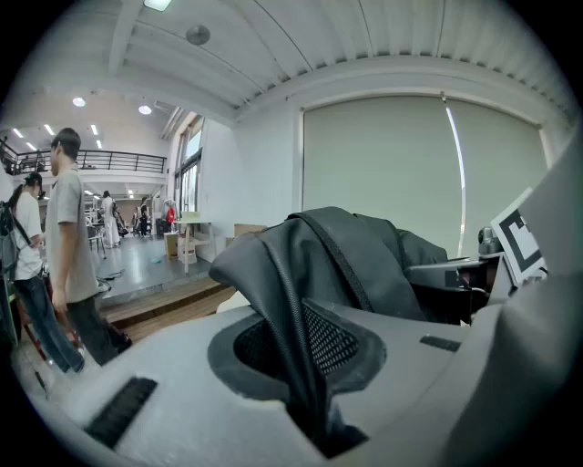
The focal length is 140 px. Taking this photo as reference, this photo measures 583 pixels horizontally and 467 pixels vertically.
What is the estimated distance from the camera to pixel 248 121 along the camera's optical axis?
1719 mm

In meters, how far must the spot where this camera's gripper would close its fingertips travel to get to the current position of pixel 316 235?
0.055

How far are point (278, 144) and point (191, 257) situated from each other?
2.261m

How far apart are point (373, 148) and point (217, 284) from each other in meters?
2.513

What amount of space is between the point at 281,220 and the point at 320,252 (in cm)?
146.5

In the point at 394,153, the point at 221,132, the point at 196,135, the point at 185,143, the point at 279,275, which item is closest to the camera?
the point at 279,275

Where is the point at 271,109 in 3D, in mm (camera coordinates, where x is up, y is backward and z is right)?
(1682, -1499, -290)

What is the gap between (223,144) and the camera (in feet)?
6.740

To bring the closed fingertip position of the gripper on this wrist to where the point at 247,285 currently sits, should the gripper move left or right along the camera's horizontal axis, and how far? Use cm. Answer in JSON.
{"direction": "left", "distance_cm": 4.1}

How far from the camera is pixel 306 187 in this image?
5.226ft

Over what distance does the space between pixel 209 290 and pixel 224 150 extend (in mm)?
2240

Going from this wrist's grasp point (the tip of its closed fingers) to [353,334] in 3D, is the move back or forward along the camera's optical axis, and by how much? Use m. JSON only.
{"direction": "back", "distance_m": 0.052}

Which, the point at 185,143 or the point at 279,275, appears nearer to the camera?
the point at 279,275

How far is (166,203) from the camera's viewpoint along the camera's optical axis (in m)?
3.737

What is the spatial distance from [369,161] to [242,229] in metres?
1.763

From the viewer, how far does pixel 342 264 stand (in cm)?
11.5

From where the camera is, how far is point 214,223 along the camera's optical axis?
2338 millimetres

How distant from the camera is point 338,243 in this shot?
0.122m

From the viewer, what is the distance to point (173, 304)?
3.782 feet

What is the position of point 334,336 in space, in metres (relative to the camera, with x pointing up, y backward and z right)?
(-0.062, -0.069, 0.025)

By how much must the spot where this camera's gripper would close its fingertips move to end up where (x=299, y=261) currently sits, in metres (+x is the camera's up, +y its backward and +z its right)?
(0.030, -0.002, -0.002)

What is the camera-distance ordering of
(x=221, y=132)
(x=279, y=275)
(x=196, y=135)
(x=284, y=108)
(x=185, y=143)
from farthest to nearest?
(x=185, y=143), (x=196, y=135), (x=221, y=132), (x=284, y=108), (x=279, y=275)

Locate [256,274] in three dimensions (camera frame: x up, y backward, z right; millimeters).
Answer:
(-31, -97, -26)

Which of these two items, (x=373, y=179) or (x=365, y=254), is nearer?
(x=365, y=254)

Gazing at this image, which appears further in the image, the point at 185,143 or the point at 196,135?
the point at 185,143

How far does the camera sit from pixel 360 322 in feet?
0.217

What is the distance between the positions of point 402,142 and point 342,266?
5.553 feet
